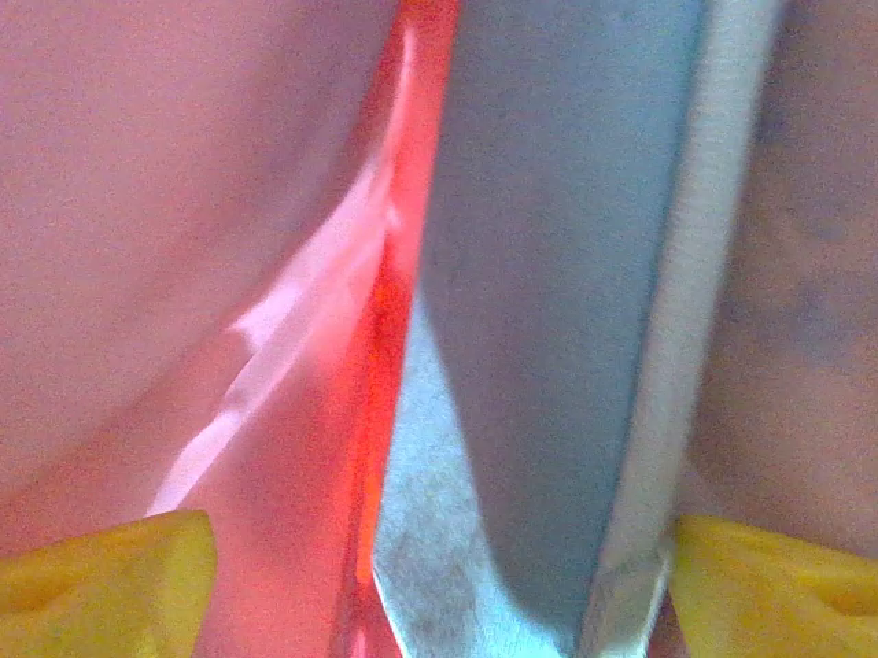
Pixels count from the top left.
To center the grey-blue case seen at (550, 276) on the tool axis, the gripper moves 2 cm to the right and 4 cm up.
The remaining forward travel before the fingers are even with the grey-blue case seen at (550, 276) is 2 cm.
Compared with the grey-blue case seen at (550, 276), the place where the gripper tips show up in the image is lower.
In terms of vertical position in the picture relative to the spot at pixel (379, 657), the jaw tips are further up.
